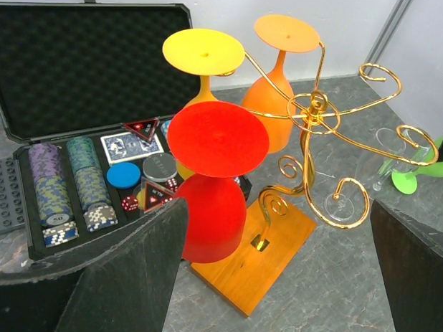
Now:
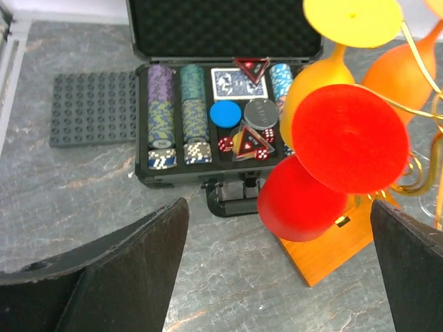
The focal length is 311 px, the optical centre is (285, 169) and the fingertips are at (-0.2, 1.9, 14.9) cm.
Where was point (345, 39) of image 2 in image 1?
[203, 71]
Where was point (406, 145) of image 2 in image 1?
[266, 135]
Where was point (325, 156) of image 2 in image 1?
[202, 156]
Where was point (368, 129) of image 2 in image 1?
[233, 130]
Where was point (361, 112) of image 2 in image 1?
[224, 119]
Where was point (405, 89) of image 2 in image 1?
[272, 109]
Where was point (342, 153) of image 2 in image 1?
[215, 151]
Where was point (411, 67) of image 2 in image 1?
[271, 92]
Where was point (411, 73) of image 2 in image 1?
[273, 96]
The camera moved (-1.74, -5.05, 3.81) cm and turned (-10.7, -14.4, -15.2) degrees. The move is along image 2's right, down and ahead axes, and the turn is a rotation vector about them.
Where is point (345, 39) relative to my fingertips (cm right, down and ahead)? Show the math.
Same point in image 1: (203, 71)
Lens distortion: small
Corrected for the turn = (203, 71) rotated by (10.7, 14.4, 15.2) degrees = (317, -3)
Shift in y = -3 - 39 = -42 px
Pixels from centre = -3 - 169 = -172 px
Depth = (focal length * move down - pixels from centre * move ahead) / shift = (311 * (-5.05) - (-172) * 3.81) / (-42) = (-1570.55 - (-655.32)) / (-42) = -915.23 / (-42) = 21.8 cm
Right of the camera = (x - centre x) * depth / focal length = (345 - 285) * 21.8 / 311 = 4.2 cm
Down from the camera = (y - centre y) * depth / focal length = (39 - 169) * 21.8 / 311 = -9.1 cm
From the fingertips = (right, down, depth) - fingertips = (4.2, -9.1, 21.8) - (-0.2, 1.9, 14.9) = (4.4, -11.0, 6.9) cm
Is that point where the fingertips would close? no
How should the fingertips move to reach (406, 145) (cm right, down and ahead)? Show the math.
Same point in image 1: (266, 135)
Lens distortion: small
Corrected for the turn = (266, 135) rotated by (10.7, 14.4, 15.2) degrees = (363, 80)
Shift in y = 80 - 145 = -65 px
Pixels from centre = 80 - 169 = -89 px
Depth = (focal length * move down - pixels from centre * move ahead) / shift = (311 * (-5.05) - (-89) * 3.81) / (-65) = (-1570.55 - (-339.09)) / (-65) = -1231.46 / (-65) = 18.9 cm
Right of the camera = (x - centre x) * depth / focal length = (406 - 285) * 18.9 / 311 = 7.4 cm
Down from the camera = (y - centre y) * depth / focal length = (145 - 169) * 18.9 / 311 = -1.5 cm
From the fingertips = (right, down, depth) - fingertips = (7.4, -1.5, 18.9) - (-0.2, 1.9, 14.9) = (7.6, -3.4, 4.0) cm
Is that point where the fingertips would close? no
